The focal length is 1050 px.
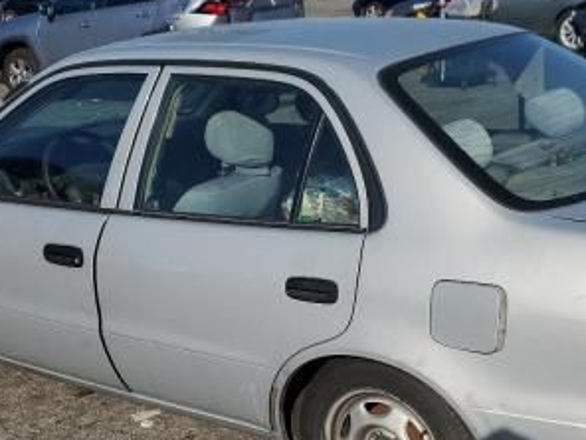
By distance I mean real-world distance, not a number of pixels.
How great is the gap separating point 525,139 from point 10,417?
8.18ft

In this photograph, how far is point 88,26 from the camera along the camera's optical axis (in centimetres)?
1440

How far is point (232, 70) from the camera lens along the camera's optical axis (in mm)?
3454

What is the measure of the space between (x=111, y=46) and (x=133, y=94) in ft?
1.39

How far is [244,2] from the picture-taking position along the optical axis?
42.7 feet

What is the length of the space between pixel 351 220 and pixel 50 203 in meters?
1.31

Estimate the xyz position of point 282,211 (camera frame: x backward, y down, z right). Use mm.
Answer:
(-3228, -26, -32)

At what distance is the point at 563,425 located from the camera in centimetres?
267

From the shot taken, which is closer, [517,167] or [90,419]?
[517,167]

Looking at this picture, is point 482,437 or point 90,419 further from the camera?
point 90,419

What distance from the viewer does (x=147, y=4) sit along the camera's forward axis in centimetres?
1347

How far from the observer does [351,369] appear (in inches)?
120

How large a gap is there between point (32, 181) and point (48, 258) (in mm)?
374

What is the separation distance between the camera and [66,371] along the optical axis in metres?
3.95

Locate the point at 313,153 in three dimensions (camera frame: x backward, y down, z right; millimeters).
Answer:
(-3200, -199, 64)

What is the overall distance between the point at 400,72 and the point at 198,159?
744 millimetres

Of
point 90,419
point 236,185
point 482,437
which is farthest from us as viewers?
point 90,419

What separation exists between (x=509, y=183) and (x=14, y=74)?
44.5ft

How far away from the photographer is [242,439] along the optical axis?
13.3 ft

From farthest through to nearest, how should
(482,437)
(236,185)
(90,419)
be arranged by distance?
(90,419) → (236,185) → (482,437)

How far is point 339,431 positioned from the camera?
319 cm

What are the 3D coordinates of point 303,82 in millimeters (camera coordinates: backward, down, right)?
(-3261, -420, 35)

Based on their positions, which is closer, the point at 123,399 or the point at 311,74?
the point at 311,74
